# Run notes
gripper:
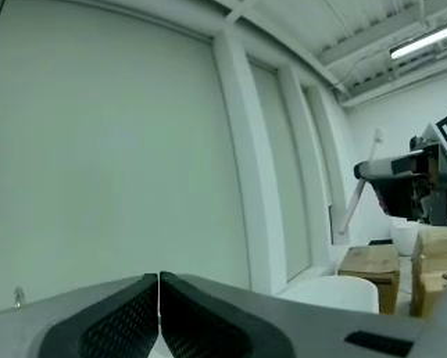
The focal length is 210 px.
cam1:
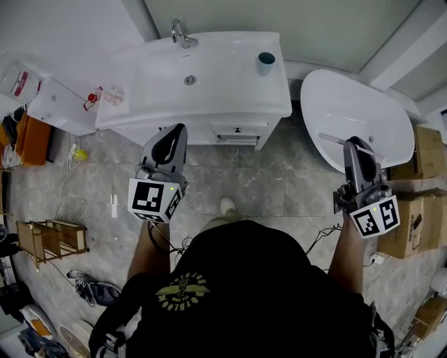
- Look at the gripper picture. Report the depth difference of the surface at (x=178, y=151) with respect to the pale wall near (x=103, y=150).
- 32.5 cm
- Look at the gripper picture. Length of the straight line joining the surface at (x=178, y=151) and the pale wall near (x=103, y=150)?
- 44.1 cm
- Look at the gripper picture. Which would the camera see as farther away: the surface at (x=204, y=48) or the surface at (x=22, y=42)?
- the surface at (x=204, y=48)
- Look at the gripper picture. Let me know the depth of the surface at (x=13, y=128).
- 56.2 cm
